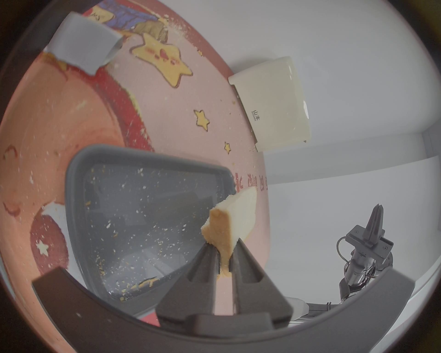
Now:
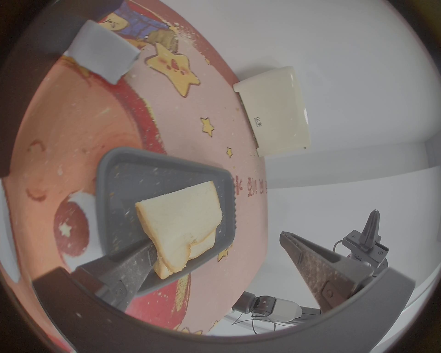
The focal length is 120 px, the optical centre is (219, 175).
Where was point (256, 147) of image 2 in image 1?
[255, 142]
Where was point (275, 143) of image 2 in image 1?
[275, 137]
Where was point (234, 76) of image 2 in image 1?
[228, 69]
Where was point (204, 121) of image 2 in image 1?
[198, 114]
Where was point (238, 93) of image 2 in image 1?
[233, 86]
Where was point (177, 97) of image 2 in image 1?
[167, 88]
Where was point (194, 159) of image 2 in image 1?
[188, 157]
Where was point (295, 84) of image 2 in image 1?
[294, 75]
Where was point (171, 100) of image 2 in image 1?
[159, 91]
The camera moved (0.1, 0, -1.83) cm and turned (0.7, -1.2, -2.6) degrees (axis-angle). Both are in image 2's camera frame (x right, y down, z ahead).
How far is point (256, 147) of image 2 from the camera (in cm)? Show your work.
In image 1: (255, 142)
Lens distortion: small
Without the rotation = (255, 142) rotated by (-0.7, 1.2, 2.6) degrees = (259, 145)
Shift in x = 259 - 256 = 3 px, too small to triangulate
Depth by eye: about 33.6 cm
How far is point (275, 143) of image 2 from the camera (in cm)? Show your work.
In image 1: (275, 137)
Lens distortion: too large to triangulate
Depth by eye: about 30.6 cm
